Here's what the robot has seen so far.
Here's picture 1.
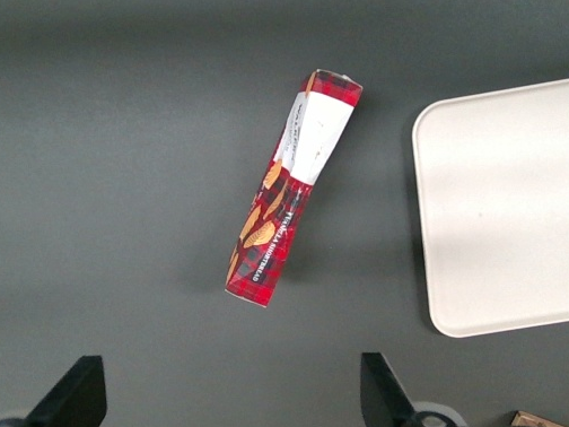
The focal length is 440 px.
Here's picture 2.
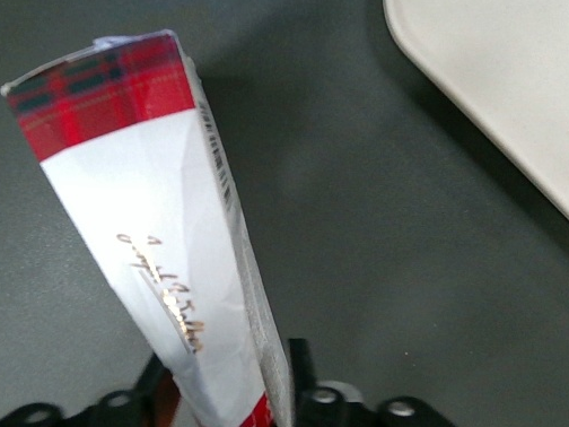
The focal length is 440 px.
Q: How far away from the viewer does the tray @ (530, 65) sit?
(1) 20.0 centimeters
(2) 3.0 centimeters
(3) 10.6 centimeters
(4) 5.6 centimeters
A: 1
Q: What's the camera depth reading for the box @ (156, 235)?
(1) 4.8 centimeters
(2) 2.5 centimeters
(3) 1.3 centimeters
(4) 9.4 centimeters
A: 4
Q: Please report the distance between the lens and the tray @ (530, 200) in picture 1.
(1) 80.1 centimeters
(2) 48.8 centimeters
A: 2
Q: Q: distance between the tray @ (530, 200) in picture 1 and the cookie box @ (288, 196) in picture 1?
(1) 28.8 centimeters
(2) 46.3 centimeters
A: 1
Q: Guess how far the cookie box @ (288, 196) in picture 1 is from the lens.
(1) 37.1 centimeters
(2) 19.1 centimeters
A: 1
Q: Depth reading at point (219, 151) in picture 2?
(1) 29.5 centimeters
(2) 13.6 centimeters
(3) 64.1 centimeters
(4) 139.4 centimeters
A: 2
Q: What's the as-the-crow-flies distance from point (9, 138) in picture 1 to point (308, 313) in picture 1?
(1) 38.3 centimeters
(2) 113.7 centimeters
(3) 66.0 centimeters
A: 1
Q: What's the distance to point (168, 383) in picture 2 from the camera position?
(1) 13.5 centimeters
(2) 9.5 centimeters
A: 1
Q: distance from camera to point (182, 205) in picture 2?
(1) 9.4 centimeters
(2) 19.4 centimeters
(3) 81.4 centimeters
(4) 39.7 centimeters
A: 1
